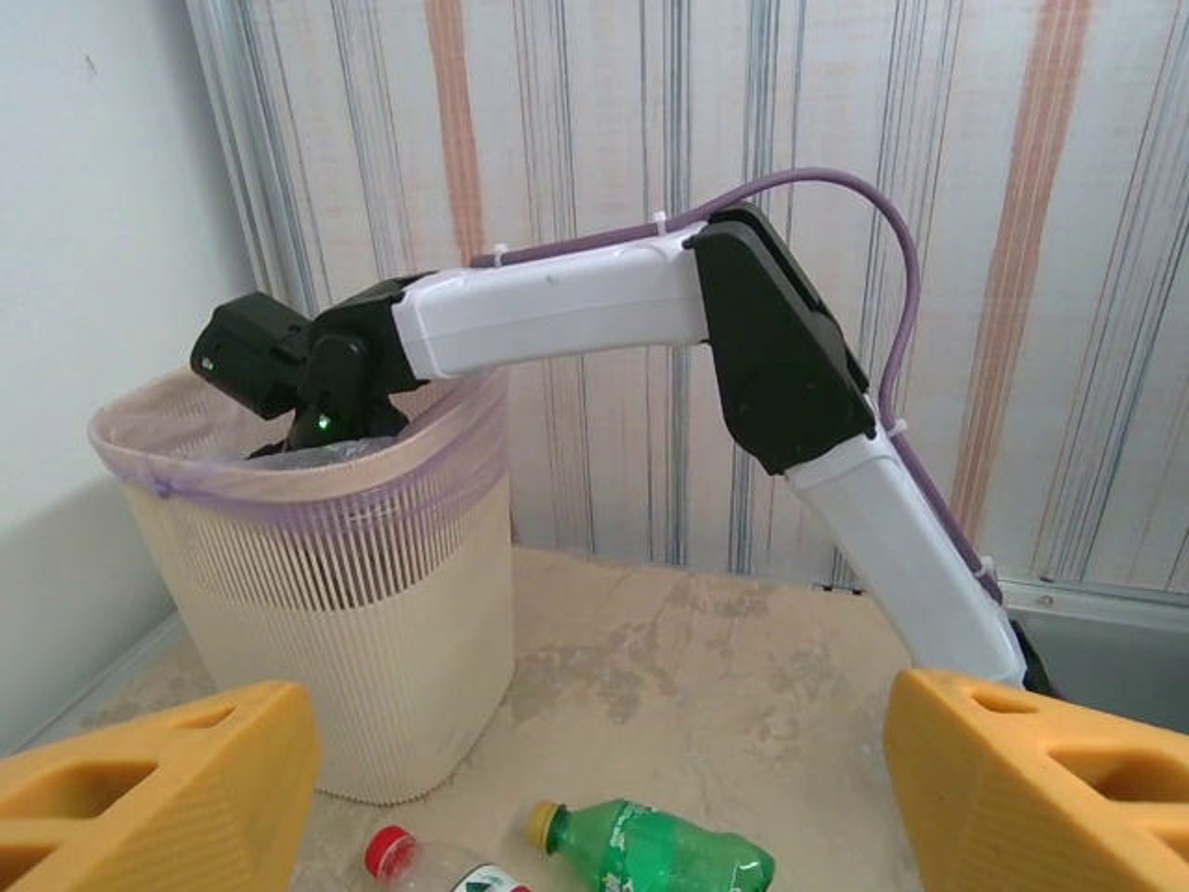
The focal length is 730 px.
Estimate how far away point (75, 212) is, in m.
0.693
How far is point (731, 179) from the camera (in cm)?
67.1
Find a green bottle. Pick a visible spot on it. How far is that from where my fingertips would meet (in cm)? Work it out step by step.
Where the fingertips would meet: at (593, 705), depth: about 9.4 cm
Green bottle: at (625, 846), depth: about 44.9 cm
Forward = object depth - fingertip depth = 44.9 - 9.4 = 35.5 cm
Right of the fingertips: about 2.3 cm
Down from the fingertips: about 21.8 cm
Straight-line distance = sqrt(forward^2 + right^2 + down^2) = sqrt(35.5^2 + 2.3^2 + 21.8^2) = 41.7 cm
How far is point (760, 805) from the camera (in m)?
0.531
